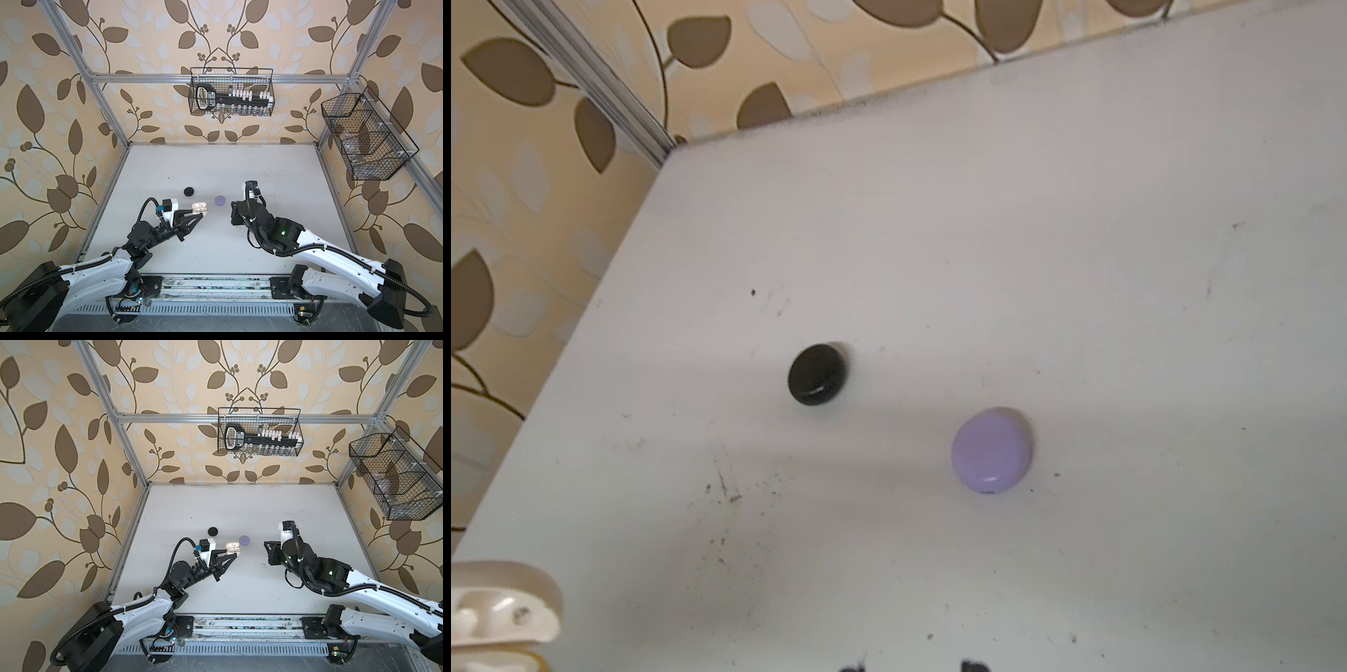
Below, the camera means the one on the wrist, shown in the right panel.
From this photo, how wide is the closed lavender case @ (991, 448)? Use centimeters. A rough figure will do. That'd be about 5 centimeters.
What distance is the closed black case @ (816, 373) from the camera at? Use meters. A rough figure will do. Its depth is about 0.42 meters.
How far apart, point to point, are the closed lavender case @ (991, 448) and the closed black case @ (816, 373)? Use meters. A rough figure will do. approx 0.16 meters
